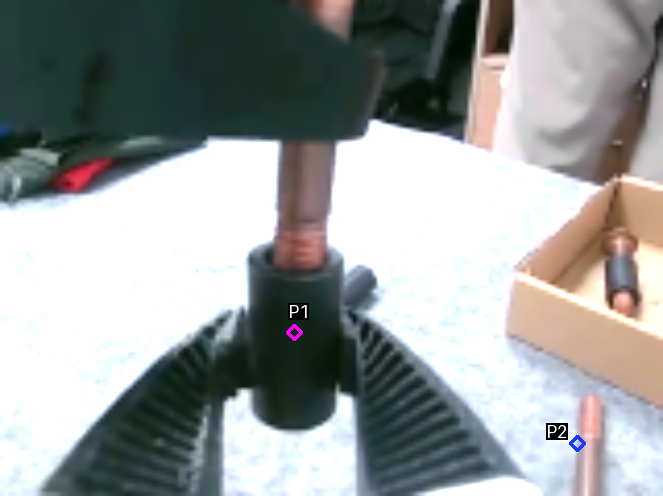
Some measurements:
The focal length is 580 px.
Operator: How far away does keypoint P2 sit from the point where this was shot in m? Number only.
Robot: 0.256
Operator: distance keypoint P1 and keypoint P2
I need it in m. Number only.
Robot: 0.195
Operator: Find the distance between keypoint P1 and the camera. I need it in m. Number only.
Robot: 0.115
